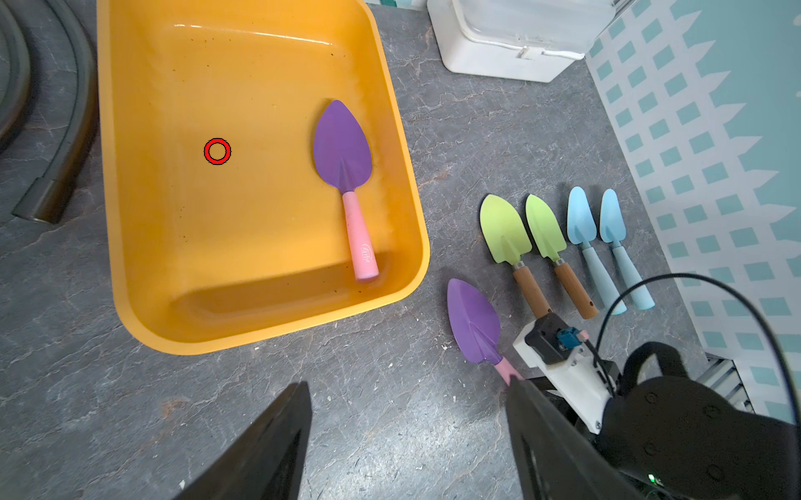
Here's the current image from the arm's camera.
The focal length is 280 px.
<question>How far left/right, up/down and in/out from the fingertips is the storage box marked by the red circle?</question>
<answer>Left 19.9 cm, up 3.5 cm, forward 24.5 cm</answer>
